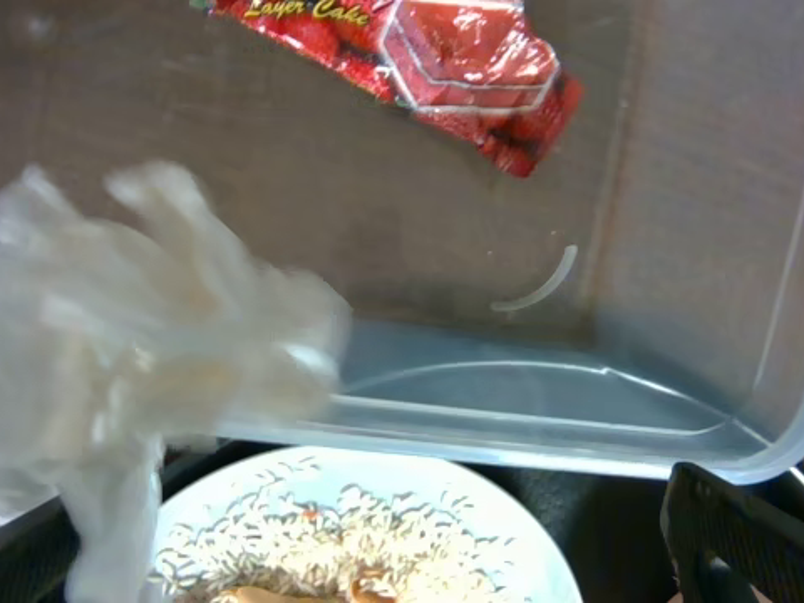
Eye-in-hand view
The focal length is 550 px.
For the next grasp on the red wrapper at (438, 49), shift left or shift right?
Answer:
In this image, the red wrapper at (438, 49) sits on the gripper's right.
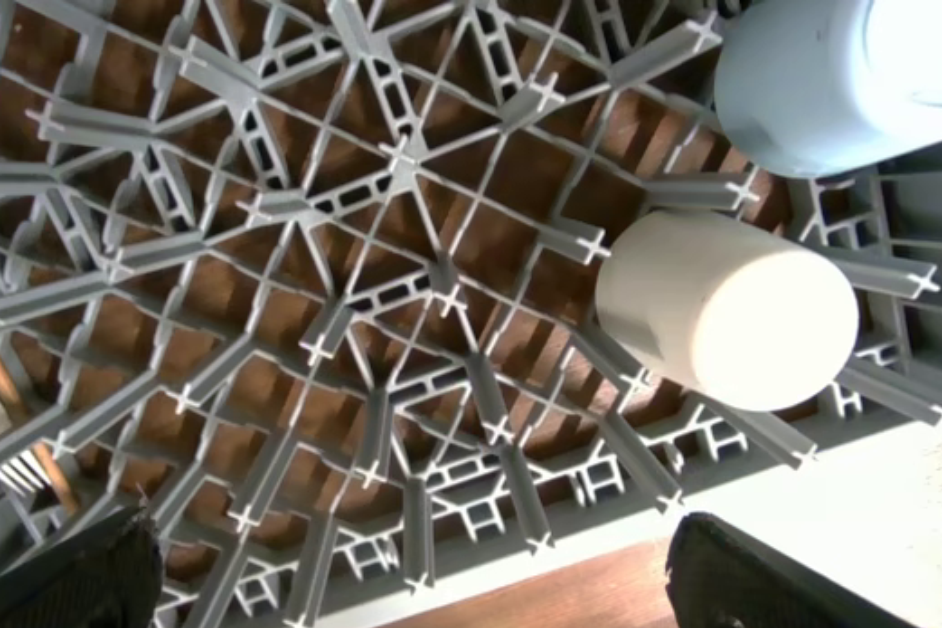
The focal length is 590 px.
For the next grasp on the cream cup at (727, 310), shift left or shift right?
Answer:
In this image, the cream cup at (727, 310) sits on the gripper's right.
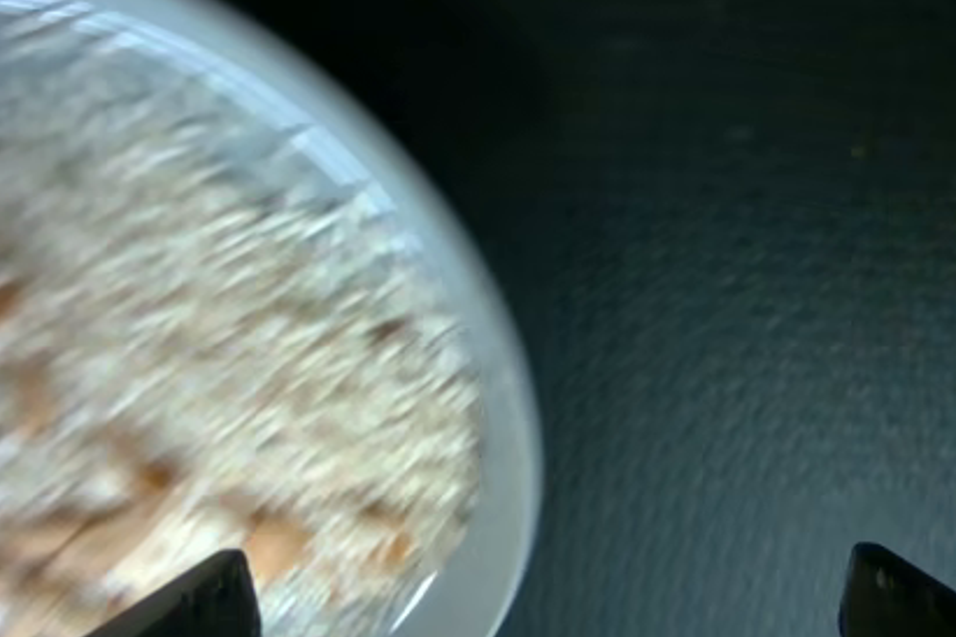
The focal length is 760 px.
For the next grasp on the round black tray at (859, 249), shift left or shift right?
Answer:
In this image, the round black tray at (859, 249) sits on the gripper's right.
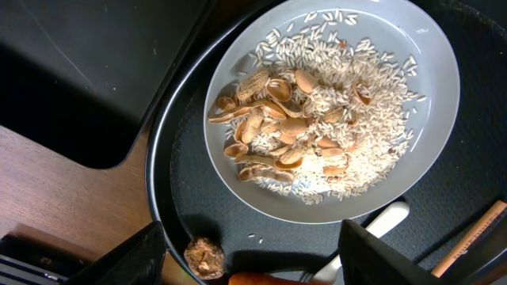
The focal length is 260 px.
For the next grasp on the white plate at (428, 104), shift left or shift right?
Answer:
In this image, the white plate at (428, 104) sits on the gripper's right.
